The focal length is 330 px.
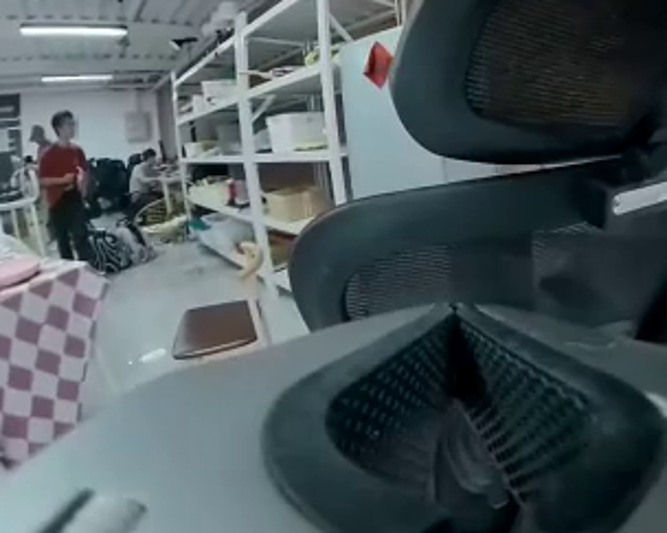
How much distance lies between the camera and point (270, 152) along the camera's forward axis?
2225 mm

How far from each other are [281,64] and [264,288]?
6.112 ft

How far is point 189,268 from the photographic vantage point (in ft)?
11.71

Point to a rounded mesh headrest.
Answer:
(597, 42)

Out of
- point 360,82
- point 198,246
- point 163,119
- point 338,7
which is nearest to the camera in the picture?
point 360,82

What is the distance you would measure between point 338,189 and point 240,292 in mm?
1613

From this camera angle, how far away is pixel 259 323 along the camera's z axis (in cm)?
134.2

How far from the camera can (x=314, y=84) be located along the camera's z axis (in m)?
1.74

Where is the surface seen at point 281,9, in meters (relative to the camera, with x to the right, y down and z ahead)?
(-0.394, -1.359, 1.544)

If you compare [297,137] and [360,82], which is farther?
[297,137]

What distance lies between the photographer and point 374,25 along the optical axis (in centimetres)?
175.8

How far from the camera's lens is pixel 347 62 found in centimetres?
130.8

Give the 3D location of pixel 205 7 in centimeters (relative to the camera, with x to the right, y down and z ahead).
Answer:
(-186.0, -295.2, 342.6)

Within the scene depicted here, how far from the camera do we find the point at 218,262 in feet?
11.74

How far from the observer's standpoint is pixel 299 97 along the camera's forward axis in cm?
235.7

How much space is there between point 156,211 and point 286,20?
342.5 centimetres

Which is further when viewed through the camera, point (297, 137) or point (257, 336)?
point (297, 137)

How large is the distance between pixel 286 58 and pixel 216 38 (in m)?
0.72
